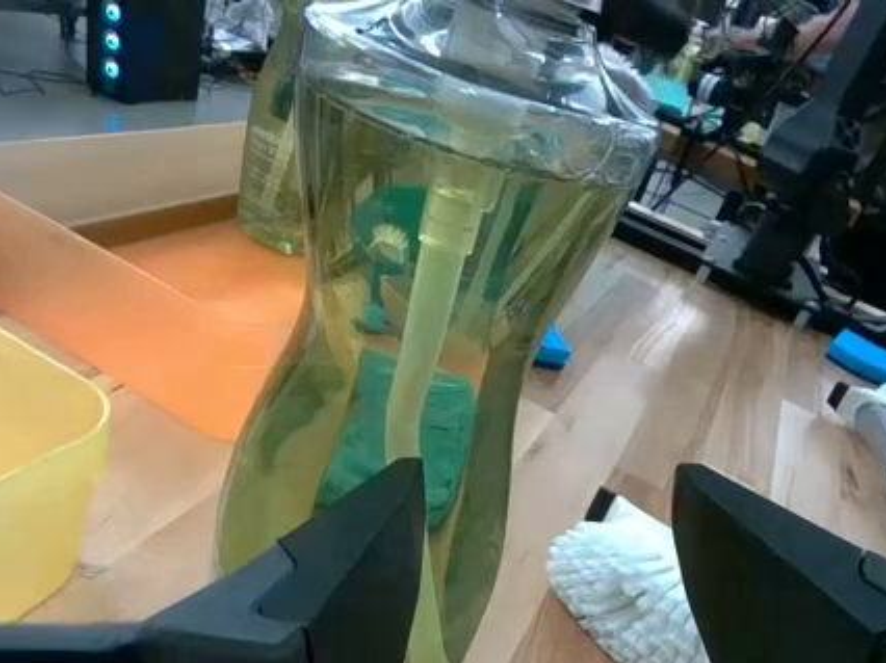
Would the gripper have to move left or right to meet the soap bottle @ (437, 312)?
Left!

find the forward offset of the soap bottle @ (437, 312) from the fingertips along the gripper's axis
About 1.4 centimeters along the axis.

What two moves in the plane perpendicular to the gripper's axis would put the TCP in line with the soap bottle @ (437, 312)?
Shift 2.1 centimeters to the left and 2.7 centimeters up.

